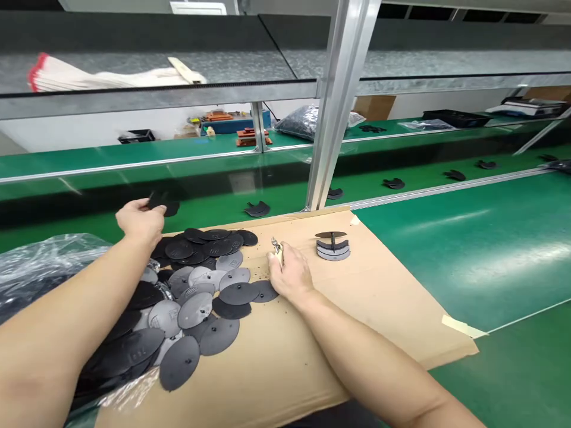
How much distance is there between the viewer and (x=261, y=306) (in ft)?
1.146

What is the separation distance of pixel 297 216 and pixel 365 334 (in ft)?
1.145

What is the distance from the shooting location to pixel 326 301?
1.022 ft

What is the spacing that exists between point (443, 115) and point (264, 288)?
193.5 centimetres

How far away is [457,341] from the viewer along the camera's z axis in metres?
0.318

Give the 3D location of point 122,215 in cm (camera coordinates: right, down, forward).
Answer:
(-28.4, 0.4, 31.4)

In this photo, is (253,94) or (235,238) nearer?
(253,94)

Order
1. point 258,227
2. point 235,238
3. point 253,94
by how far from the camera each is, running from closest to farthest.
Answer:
point 253,94
point 235,238
point 258,227

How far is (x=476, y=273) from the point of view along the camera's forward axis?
42.4 centimetres

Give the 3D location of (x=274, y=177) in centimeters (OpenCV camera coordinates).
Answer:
(-9.5, -41.4, 161.4)

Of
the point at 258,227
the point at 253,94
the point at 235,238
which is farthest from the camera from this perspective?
the point at 258,227

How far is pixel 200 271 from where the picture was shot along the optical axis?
38.4 centimetres

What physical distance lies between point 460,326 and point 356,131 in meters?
1.332

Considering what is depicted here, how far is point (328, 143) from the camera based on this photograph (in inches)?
14.02

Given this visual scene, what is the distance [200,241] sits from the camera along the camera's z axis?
0.457 m

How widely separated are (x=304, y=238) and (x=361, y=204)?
0.804ft

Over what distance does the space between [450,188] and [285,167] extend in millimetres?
997

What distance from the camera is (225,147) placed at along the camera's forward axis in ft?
4.255

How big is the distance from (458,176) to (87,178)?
3.008 metres

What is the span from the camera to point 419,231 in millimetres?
519

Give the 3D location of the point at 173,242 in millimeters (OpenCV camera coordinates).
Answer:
(-265, 90, 432)
